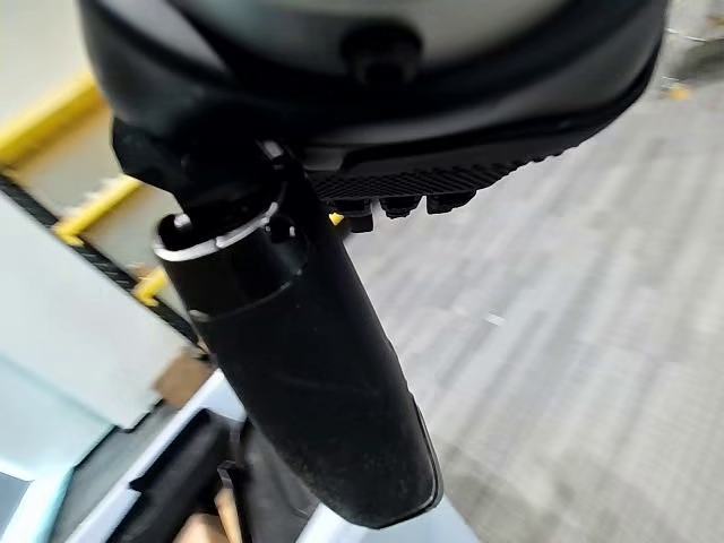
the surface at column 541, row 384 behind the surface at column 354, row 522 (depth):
68.6 cm
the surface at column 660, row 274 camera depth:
79.9 cm
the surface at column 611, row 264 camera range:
89.6 cm
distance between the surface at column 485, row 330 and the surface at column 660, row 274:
42.5 cm
